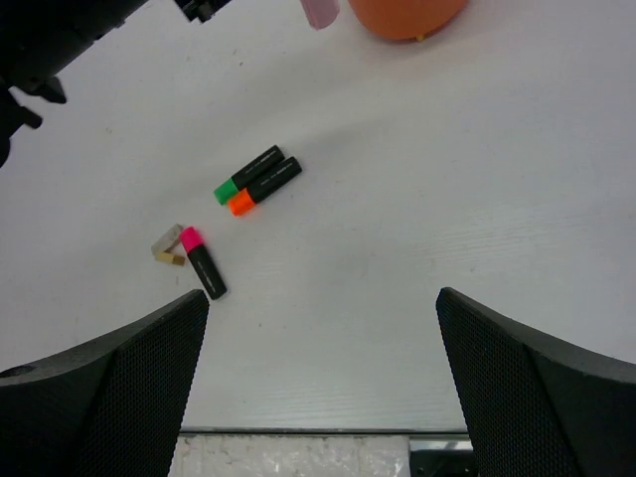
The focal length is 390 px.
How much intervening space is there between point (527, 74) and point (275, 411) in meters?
0.455

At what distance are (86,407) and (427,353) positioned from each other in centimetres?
35.4

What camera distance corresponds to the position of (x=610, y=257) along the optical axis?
34.5 cm

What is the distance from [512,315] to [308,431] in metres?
0.242

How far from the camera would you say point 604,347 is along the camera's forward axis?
0.334 meters

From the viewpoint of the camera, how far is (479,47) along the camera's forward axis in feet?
1.416

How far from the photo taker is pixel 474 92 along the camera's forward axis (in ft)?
1.388

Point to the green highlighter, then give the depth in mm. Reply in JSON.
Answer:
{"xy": [248, 175], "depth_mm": 500}

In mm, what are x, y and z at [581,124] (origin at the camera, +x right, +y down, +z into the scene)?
(249, -117, 376)

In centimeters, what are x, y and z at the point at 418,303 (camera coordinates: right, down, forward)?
(9.5, 6.1, 40.1)

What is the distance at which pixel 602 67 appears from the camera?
14.92 inches

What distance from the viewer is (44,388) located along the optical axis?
0.216 feet

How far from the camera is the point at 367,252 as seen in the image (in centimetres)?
43.3

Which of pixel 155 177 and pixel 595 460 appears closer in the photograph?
pixel 595 460

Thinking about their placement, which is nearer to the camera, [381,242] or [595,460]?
[595,460]

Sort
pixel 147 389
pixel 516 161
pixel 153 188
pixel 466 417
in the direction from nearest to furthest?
pixel 147 389 → pixel 466 417 → pixel 516 161 → pixel 153 188

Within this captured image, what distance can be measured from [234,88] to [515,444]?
1.864ft

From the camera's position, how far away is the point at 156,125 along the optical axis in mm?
606
